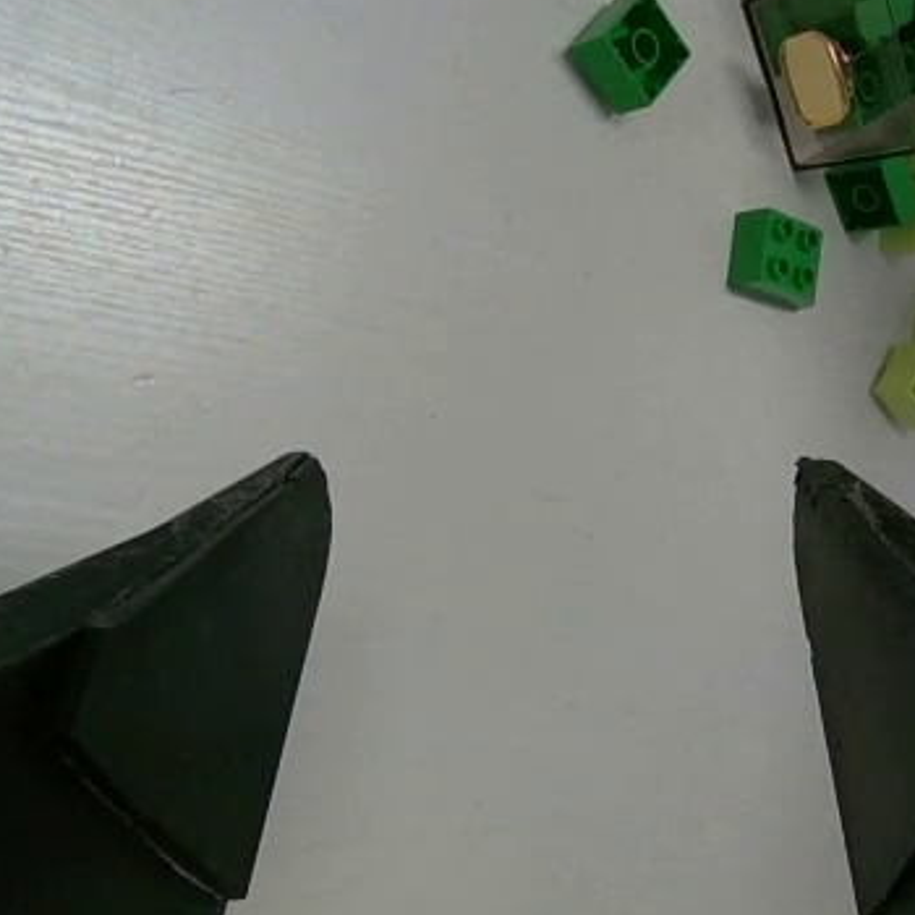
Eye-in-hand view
To swap the square green brick at 879,197 and the green lego at 628,53, which way should someone at the camera slide the green lego at 628,53, left or right? Return JSON.
=> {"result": "right"}
In photo terms, if a rope tied to the square green brick at 879,197 is pulled leftwards, does the square green brick at 879,197 move away from the centre or toward the centre? Return JSON.
=> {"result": "toward the centre"}
Moving sideways, through which edge could the green lego at 628,53 leave the frame after the shorter trip: left or right? Return JSON.
=> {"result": "right"}
In a NumPy image array indexed as img[row, col] with row 0 at the top, is the row index of the green lego at 628,53 smaller than that of the square green brick at 879,197? Return JSON.
=> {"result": "yes"}
